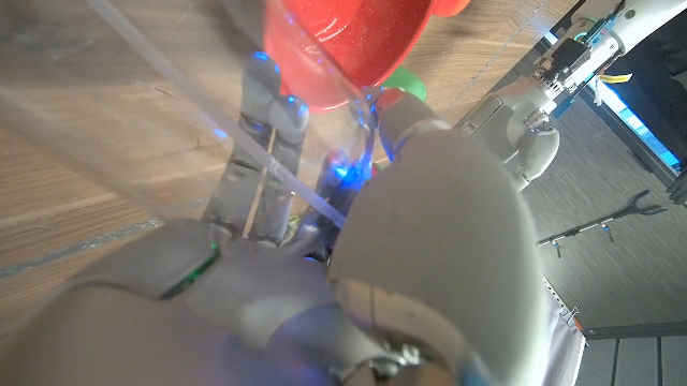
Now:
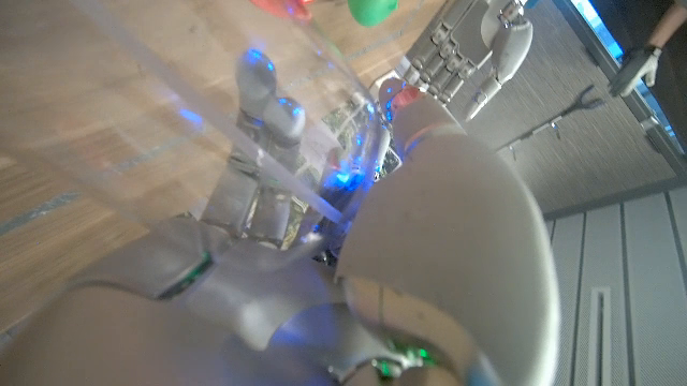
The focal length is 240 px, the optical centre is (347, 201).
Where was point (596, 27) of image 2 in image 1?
[642, 134]
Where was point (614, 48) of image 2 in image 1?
[667, 156]
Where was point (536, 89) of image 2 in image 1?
[579, 186]
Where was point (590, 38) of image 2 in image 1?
[638, 144]
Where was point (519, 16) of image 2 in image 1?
[544, 123]
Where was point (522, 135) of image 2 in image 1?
[567, 232]
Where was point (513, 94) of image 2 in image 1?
[554, 188]
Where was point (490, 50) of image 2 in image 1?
[516, 149]
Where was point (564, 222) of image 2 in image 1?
[631, 343]
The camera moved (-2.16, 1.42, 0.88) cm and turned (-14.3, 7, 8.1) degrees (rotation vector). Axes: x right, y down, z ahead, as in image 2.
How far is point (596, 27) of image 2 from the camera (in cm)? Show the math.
In image 1: (642, 134)
Lens distortion: small, but non-square pixels can throw off triangulation
Depth by eye ≈ 148.3 cm
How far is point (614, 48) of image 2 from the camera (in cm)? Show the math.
In image 1: (667, 156)
Lens distortion: small, but non-square pixels can throw off triangulation
Depth by eye ≈ 148.6 cm
